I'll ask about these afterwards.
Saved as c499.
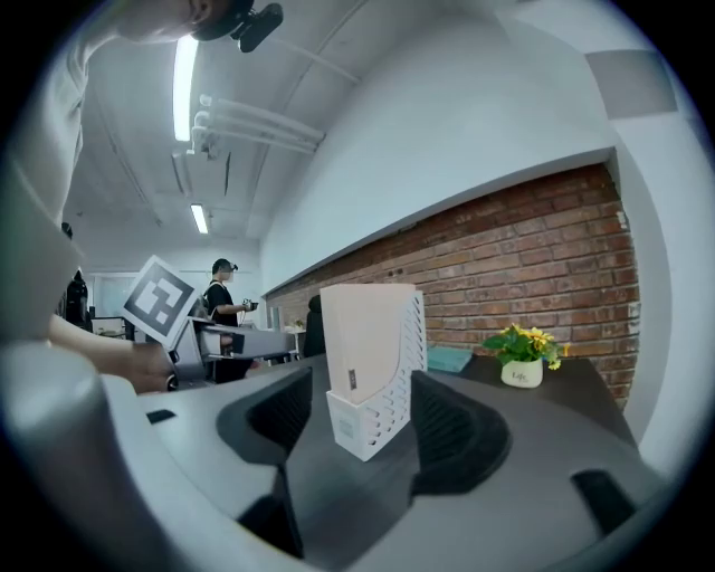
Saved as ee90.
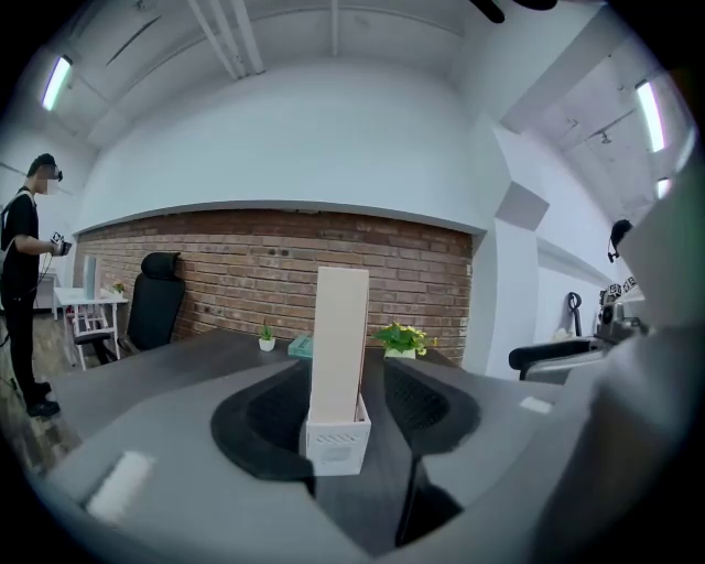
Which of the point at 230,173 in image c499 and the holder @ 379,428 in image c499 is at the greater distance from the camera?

The point at 230,173 in image c499.

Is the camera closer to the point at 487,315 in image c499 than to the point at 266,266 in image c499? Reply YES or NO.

YES.

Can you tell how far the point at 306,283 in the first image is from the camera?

Roughly 200.2 centimeters.

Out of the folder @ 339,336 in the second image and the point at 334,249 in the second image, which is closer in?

The folder @ 339,336 in the second image.

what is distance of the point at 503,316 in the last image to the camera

Roughly 67.5 centimeters.

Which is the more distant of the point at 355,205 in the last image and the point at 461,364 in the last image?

The point at 461,364 in the last image.

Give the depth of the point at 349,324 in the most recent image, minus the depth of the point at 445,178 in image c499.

-41.6 centimeters.

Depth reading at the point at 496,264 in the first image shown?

Roughly 57.0 centimeters.

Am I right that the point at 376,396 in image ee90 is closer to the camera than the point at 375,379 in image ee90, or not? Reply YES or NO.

YES.

